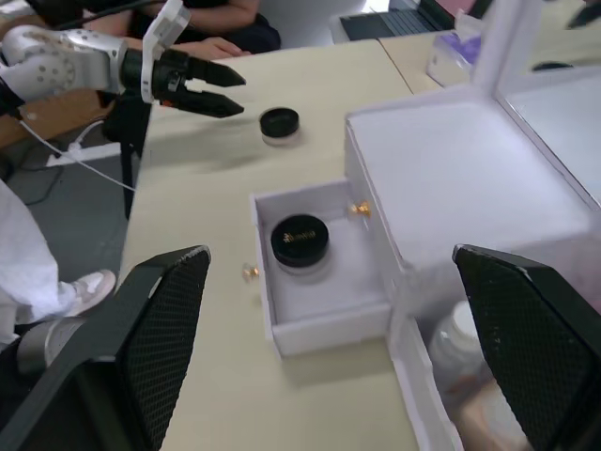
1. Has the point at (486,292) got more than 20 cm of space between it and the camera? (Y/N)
N.
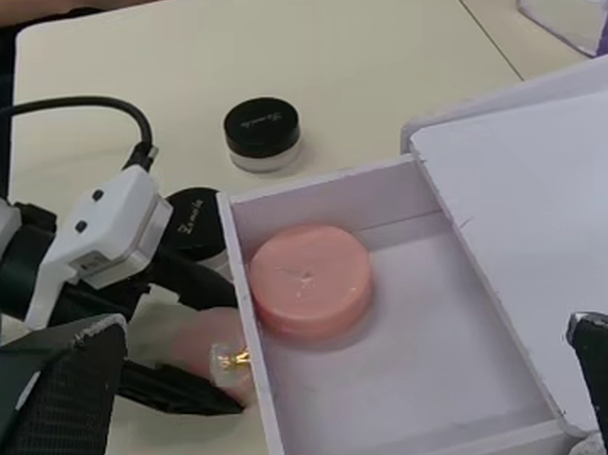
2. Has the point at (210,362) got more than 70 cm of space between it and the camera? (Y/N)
N.
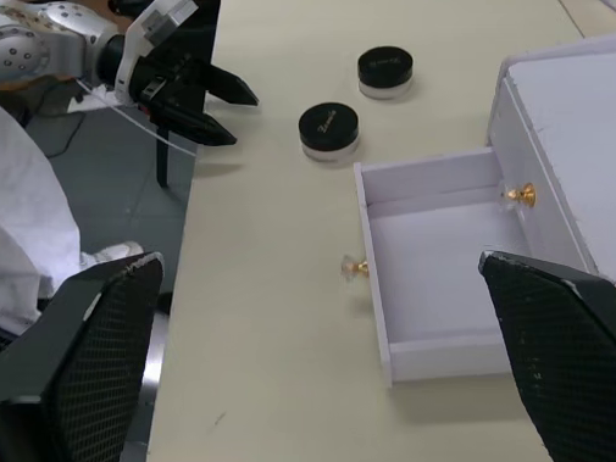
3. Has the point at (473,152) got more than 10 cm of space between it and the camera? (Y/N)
Y.
